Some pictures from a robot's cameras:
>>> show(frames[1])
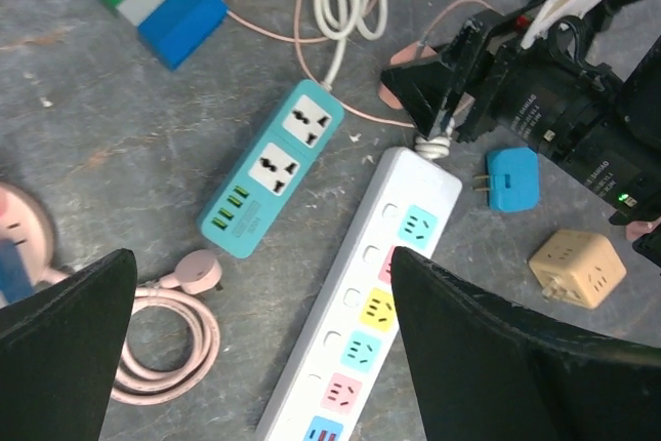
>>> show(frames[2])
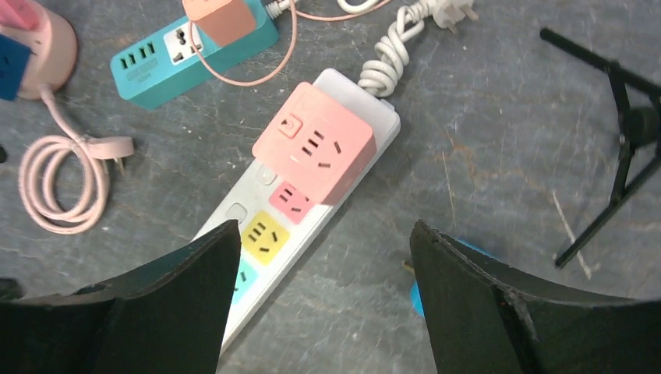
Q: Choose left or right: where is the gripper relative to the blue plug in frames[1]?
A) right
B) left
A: B) left
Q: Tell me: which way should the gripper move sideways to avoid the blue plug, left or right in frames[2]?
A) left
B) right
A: B) right
